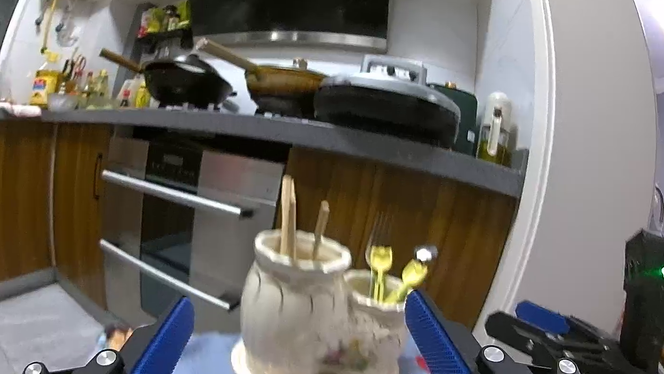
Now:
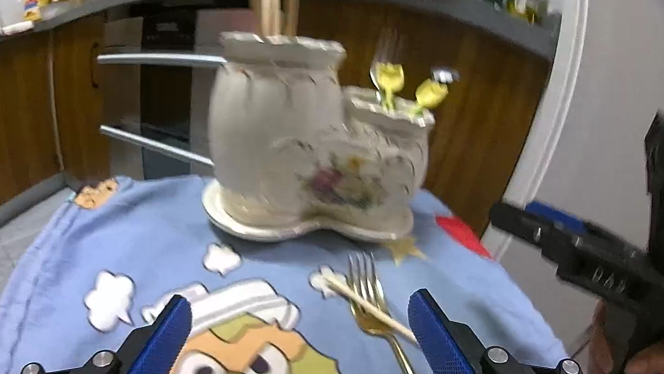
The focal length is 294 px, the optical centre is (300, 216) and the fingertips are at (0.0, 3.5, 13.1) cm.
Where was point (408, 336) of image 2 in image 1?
out of view
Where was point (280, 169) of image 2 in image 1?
[302, 352]
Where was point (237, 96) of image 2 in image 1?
[272, 303]
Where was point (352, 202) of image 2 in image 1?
[352, 367]
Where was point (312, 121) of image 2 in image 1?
[327, 321]
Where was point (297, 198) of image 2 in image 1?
[312, 368]
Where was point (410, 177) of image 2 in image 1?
[396, 347]
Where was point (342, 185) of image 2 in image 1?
[346, 357]
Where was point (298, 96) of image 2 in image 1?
[318, 305]
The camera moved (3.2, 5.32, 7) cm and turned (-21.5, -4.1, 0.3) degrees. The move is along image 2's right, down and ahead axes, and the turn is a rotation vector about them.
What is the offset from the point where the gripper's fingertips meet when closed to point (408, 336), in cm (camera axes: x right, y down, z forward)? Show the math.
Match in image 1: out of view, so can't triangulate
Depth by eye ≈ 17.3 cm
Right of the camera ≈ 7.0 cm
Down from the camera ≈ 7.9 cm
From the fingertips = (right, down, depth) - fingertips = (7.0, 7.9, 17.3) - (0.0, 3.5, 13.1) = (7.0, 4.4, 4.2) cm
Between the fingers? no
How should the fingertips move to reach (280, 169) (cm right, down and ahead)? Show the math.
Match in image 1: (302, 352)
Lens distortion: too large to triangulate
Depth by eye ≈ 18.3 cm
Right of the camera = (x - centre x) × depth / focal length = (280 - 300) × 18.3 / 294 = -1.2 cm
Down from the camera = (y - centre y) × depth / focal length = (169 - 216) × 18.3 / 294 = -2.9 cm
From the fingertips = (right, down, depth) - fingertips = (-1.2, -2.9, 18.3) - (0.0, 3.5, 13.1) = (-1.2, -6.4, 5.2) cm
Between the fingers? no
